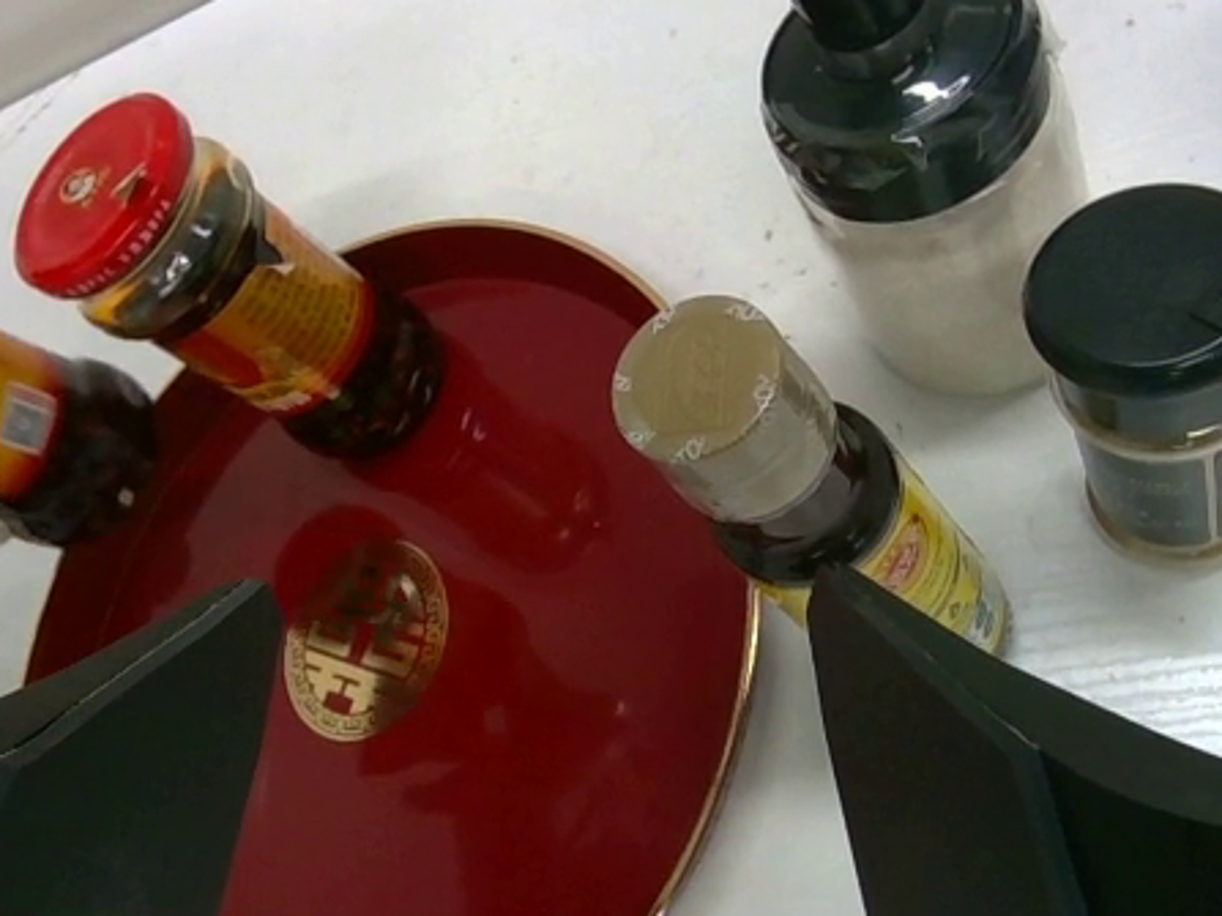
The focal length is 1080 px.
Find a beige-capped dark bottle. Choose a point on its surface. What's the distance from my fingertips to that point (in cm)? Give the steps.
Where the fingertips would meet: pixel (540, 597), depth: about 14.9 cm
Beige-capped dark bottle: pixel (794, 474), depth: about 16.8 cm
Forward = object depth - fingertip depth = 16.8 - 14.9 = 1.9 cm
Right of the fingertips: about 3.9 cm
Down from the fingertips: about -1.7 cm
Straight-line distance = sqrt(forward^2 + right^2 + down^2) = sqrt(1.9^2 + 3.9^2 + (-1.7)^2) = 4.7 cm
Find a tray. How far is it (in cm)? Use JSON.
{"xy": [507, 715], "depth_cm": 33.0}
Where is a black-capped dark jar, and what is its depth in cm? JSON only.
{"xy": [1163, 285], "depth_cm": 17.9}
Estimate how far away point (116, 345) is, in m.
0.52
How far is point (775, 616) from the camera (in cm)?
30.3
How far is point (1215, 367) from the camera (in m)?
0.17
